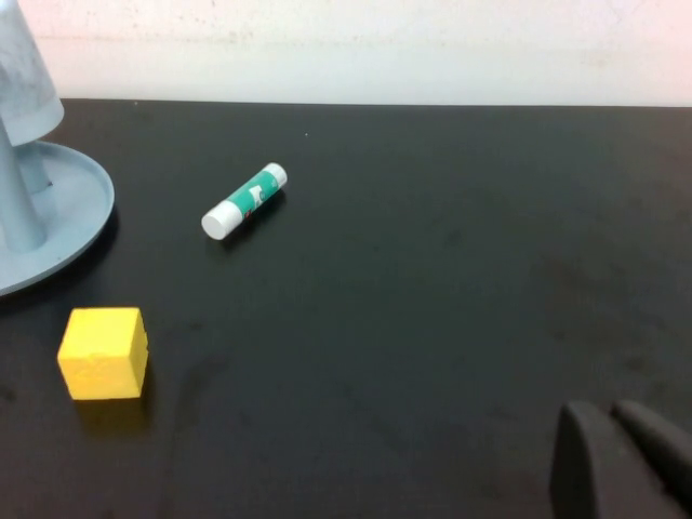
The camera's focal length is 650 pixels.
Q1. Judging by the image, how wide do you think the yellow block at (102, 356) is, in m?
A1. 0.042 m.

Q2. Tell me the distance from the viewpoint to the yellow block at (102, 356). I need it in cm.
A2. 30.0 cm.

